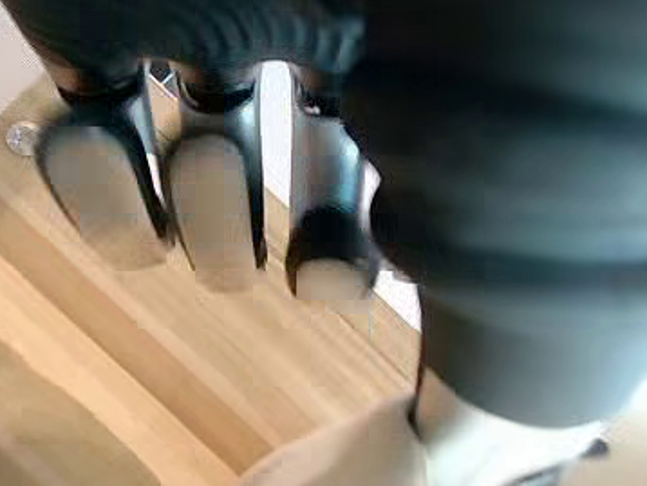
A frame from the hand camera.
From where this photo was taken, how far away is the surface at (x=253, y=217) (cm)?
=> approximately 10.5 cm
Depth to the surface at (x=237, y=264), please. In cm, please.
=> approximately 11.2 cm
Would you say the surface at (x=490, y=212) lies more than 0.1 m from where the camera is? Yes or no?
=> no
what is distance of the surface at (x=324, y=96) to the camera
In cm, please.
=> approximately 9.1 cm
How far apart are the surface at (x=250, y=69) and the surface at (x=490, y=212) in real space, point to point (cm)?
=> approximately 4.7 cm
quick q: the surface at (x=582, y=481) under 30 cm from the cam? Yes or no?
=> yes
